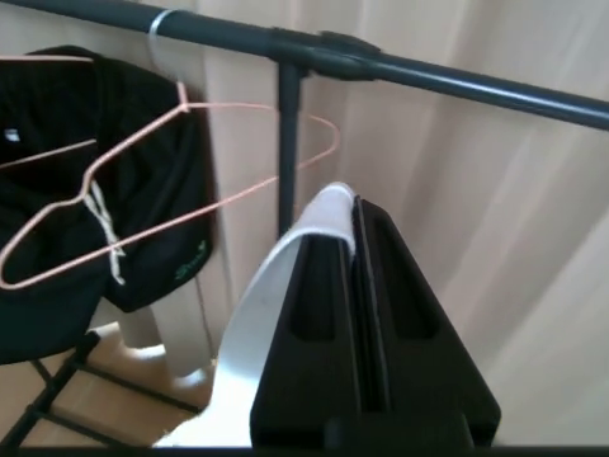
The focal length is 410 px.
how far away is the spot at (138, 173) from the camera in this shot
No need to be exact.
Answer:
26 in
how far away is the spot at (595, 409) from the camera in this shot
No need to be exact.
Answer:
35 in
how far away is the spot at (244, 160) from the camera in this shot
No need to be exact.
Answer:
29 in
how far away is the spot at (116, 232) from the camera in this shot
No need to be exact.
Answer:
27 in
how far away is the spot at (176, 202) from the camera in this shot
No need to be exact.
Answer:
29 in
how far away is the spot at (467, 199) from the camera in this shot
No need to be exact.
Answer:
26 in
